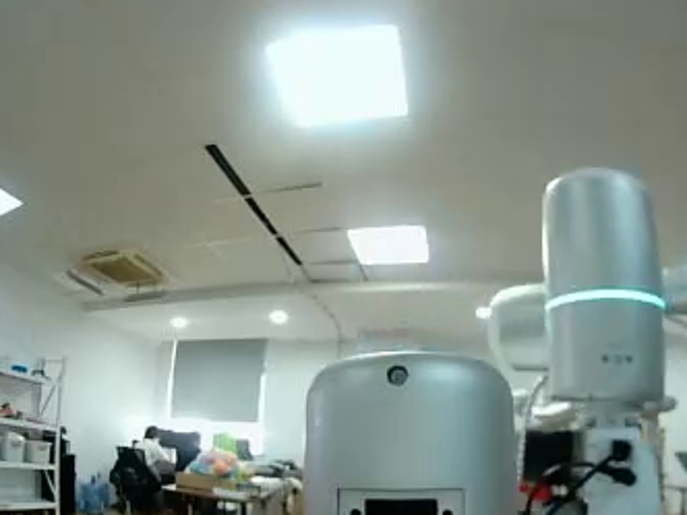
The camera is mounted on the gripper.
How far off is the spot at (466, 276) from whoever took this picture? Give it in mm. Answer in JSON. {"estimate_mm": 4097}
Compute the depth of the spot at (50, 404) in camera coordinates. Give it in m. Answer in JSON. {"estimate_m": 4.081}
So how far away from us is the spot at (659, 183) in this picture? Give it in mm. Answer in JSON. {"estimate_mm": 2376}
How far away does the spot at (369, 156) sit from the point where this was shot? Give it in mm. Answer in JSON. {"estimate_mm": 2638}
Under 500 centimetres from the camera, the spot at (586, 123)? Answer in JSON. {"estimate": true}
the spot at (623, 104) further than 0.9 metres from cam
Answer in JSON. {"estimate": true}
